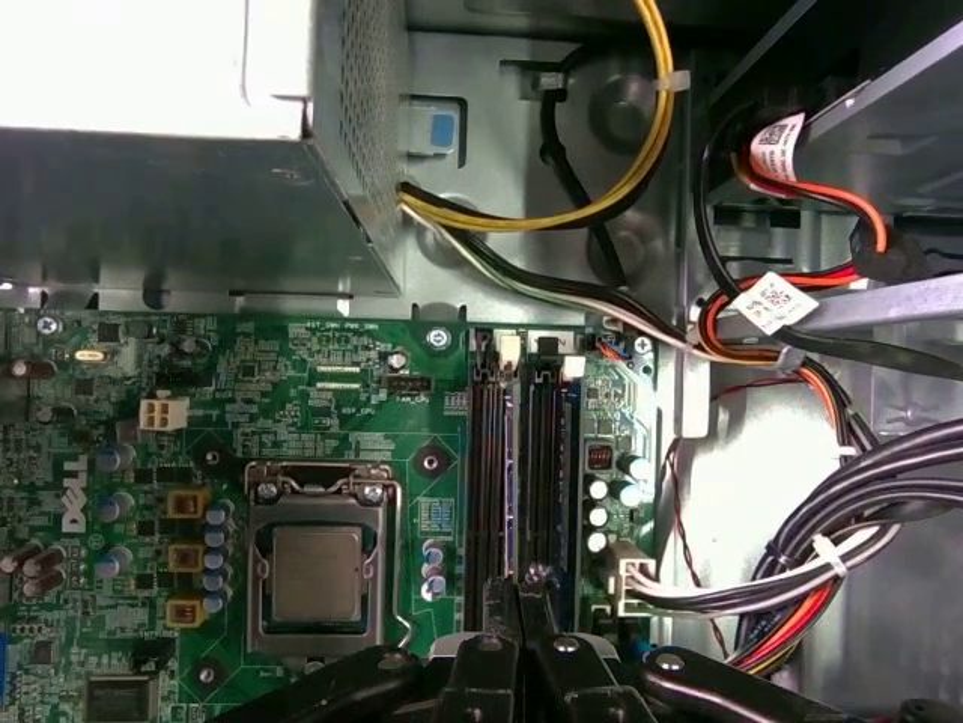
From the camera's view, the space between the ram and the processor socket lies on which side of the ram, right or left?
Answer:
Left.
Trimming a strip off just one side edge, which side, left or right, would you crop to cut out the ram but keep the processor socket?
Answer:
Right.
